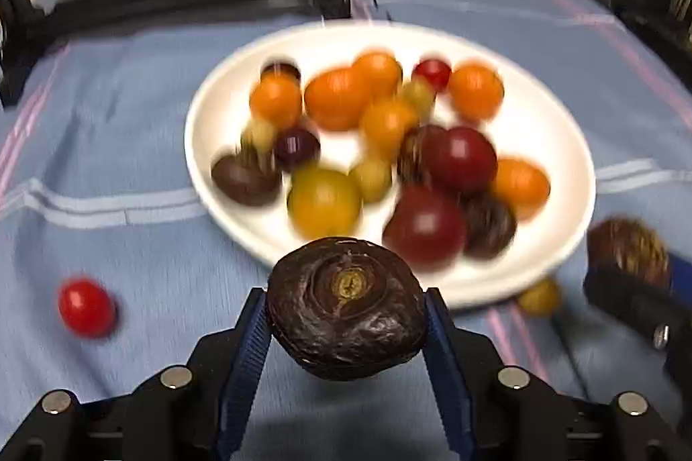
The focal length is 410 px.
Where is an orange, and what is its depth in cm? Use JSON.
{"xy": [476, 88], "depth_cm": 27.1}
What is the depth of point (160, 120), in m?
0.279
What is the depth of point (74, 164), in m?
0.241
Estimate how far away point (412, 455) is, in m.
0.148
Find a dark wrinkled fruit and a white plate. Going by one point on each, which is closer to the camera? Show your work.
Dark wrinkled fruit: pixel (346, 306), depth ~ 10.5 cm
White plate: pixel (535, 127), depth ~ 27.5 cm
Depths: 10.5 < 27.5
Closer to the camera: dark wrinkled fruit
